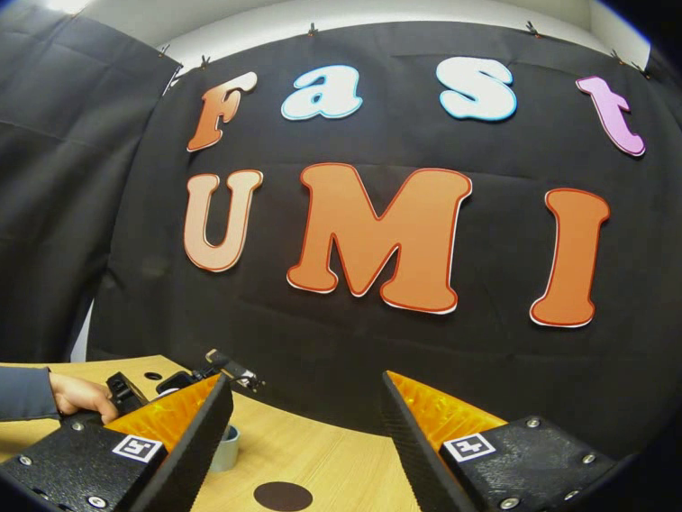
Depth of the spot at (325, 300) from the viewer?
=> 57.4 cm.
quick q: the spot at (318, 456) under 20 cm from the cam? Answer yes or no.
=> No.
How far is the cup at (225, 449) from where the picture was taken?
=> 33.4 cm.
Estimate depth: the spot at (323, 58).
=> 66.8 cm.
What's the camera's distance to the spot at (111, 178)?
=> 73.9 cm.
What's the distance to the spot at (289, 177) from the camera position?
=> 62.8 cm.
